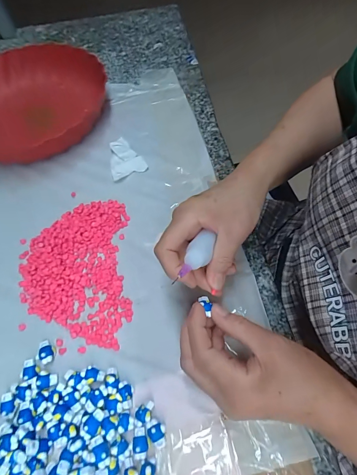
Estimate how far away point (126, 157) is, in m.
0.382
